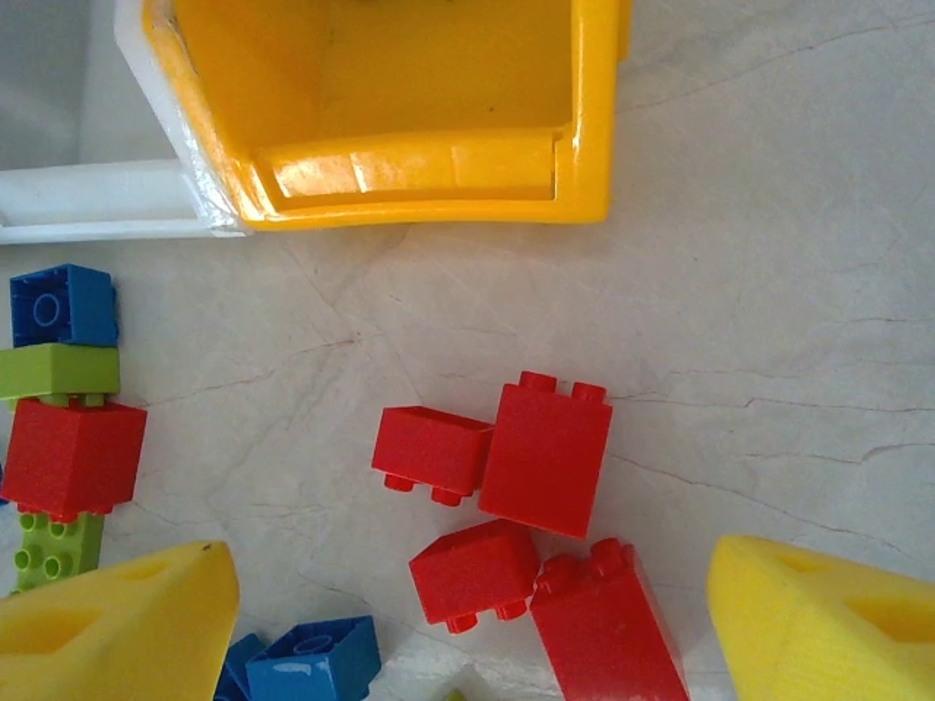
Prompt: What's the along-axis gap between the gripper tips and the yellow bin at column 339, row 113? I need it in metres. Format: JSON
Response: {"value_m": 0.167}

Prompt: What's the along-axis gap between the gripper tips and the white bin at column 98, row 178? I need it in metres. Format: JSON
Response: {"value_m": 0.134}

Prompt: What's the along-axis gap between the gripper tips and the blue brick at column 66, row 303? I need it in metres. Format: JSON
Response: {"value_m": 0.145}

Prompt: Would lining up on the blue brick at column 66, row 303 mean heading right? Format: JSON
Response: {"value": false}

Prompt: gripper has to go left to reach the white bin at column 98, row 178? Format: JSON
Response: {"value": true}

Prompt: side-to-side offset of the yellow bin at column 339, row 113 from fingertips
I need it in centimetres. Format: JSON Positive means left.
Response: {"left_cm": 4.8}

